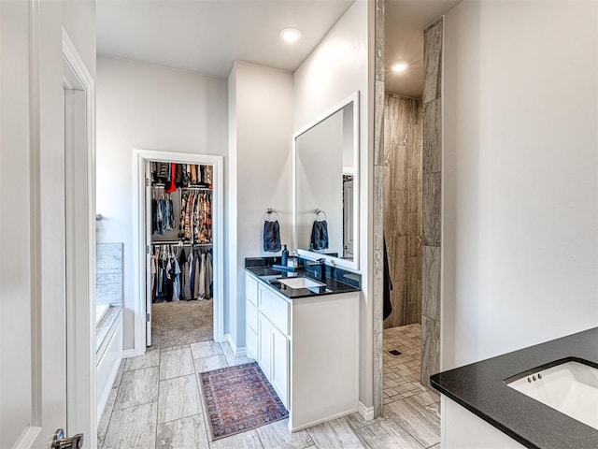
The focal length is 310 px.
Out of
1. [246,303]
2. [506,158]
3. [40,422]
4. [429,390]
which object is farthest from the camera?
[246,303]

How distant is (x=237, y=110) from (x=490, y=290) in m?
2.59

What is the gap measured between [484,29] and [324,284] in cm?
199

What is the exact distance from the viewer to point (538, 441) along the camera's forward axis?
659 mm

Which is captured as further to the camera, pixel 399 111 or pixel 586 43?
pixel 399 111

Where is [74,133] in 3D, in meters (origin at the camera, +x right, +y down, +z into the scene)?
(-1.06, -0.43, 1.47)

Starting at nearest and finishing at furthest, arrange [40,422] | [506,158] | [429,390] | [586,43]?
[40,422] → [586,43] → [506,158] → [429,390]

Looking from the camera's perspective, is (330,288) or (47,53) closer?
(47,53)

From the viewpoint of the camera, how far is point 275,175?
10.5 ft

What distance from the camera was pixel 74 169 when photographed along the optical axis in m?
1.46

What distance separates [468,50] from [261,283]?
2.24m

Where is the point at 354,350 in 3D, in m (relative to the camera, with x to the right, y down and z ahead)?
(0.39, 0.87, 2.16)

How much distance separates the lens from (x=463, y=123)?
213 centimetres

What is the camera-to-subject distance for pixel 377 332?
2.12 m

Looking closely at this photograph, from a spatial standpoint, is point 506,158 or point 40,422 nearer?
point 40,422

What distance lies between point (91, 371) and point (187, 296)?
359cm

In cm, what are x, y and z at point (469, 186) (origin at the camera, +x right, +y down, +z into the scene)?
(115, -26, 210)

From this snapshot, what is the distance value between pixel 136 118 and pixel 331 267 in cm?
239

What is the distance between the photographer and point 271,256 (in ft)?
10.5

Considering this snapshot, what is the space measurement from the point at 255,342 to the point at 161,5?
274 cm

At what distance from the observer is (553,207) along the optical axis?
1608 mm

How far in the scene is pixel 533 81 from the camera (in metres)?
1.70

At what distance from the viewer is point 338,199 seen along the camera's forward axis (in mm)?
2529
